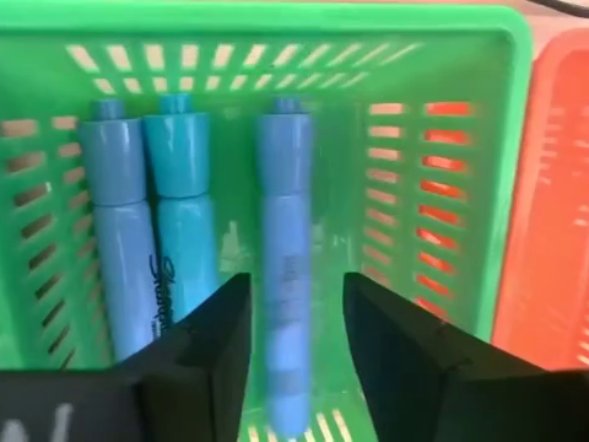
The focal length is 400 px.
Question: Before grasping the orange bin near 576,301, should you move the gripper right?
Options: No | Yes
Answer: Yes

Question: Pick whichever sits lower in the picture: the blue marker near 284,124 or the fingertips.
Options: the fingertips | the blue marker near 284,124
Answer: the fingertips

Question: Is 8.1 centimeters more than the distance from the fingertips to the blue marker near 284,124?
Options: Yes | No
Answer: Yes

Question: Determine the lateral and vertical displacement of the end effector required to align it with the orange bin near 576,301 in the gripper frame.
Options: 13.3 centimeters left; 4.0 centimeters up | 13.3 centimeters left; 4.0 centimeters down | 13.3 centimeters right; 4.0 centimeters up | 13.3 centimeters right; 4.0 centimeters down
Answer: 13.3 centimeters right; 4.0 centimeters down

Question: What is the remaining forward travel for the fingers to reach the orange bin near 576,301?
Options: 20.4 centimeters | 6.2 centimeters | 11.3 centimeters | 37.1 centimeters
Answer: 6.2 centimeters

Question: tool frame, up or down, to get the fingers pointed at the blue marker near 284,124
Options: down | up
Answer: up

